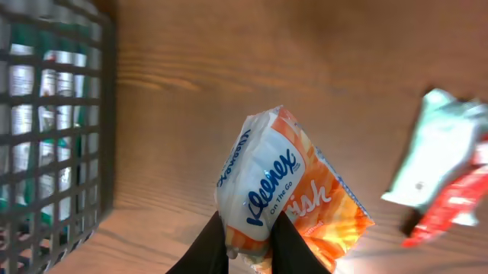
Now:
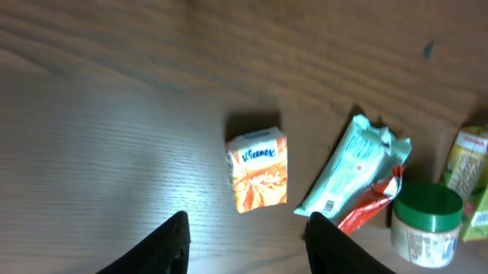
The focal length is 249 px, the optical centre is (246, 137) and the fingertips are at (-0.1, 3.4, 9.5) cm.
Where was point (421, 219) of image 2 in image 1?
out of view
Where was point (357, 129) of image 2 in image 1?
[433, 106]
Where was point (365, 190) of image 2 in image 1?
[459, 165]
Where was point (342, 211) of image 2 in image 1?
[434, 193]
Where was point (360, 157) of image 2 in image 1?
[444, 132]
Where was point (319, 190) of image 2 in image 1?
[405, 171]
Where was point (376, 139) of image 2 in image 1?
[459, 113]
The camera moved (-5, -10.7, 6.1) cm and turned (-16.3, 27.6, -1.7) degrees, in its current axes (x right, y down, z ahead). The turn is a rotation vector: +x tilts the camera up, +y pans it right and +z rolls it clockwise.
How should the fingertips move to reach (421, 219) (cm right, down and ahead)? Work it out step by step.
Same point in image 1: out of view, so can't triangulate
Depth by eye ≈ 27.1 cm
Right of the camera ≈ 19.3 cm
Down from the camera ≈ 9.1 cm
Offset = (right, down, depth) - fingertips = (19.3, 9.1, 27.1) - (-0.1, 3.4, 9.5) = (19.4, 5.7, 17.6) cm
Is that point where the fingertips would close? no
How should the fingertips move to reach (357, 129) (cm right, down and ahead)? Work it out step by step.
Same point in image 1: (433, 106)
Lens distortion: small
With the camera's turn undone = (433, 106) rotated by (16.3, -27.6, 1.7) degrees = (294, 46)
Shift in y = 46 - 129 = -83 px
Pixels from centre = 46 - 137 = -91 px
Depth = (focal length × move down - pixels from centre × move ahead) / shift = (249 × (-10.7) - (-91) × 6.1) / (-83) = (-2664.3 - (-555.1)) / (-83) = -2109.2 / (-83) = 25.4 cm
Right of the camera = (x - centre x) × depth / focal length = (357 - 246) × 25.4 / 249 = 11.3 cm
Down from the camera = (y - centre y) × depth / focal length = (129 - 137) × 25.4 / 249 = -0.8 cm
Offset = (right, down, depth) - fingertips = (11.3, -0.8, 25.4) - (-0.1, 3.4, 9.5) = (11.4, -4.2, 15.9) cm
Is that point where the fingertips would close? no
